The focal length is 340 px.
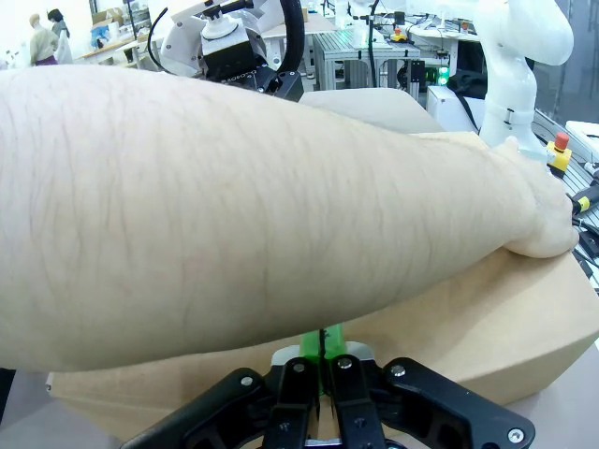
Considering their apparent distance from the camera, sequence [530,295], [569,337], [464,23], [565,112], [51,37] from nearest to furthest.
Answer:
1. [569,337]
2. [530,295]
3. [464,23]
4. [565,112]
5. [51,37]

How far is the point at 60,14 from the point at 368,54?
4226mm

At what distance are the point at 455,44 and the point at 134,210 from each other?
7.880ft

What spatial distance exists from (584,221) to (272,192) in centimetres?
75.9

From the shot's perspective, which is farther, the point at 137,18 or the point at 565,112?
the point at 137,18

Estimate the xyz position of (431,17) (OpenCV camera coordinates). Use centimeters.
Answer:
(91.5, -143.8, 186.3)

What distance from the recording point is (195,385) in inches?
5.93

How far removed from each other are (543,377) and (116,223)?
26.5 cm

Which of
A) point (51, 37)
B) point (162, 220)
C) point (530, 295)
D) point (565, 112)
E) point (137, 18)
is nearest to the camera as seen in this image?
point (162, 220)

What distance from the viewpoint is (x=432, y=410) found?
8.6cm

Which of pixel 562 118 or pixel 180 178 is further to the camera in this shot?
pixel 562 118

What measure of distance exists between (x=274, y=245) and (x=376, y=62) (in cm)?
211.0

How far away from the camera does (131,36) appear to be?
328.4 cm

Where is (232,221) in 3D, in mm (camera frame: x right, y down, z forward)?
(-16, -2, 82)

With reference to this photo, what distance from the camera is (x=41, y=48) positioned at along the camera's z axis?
9.270 feet

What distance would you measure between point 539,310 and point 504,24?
22.60 inches

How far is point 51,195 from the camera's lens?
0.202ft

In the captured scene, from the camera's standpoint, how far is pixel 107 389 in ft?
0.482

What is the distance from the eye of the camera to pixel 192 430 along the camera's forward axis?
0.255 feet

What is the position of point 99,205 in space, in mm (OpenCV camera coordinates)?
(-44, -5, 67)

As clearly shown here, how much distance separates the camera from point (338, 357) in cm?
11.1

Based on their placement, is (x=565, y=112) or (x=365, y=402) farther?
(x=565, y=112)

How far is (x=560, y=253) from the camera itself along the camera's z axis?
194 millimetres
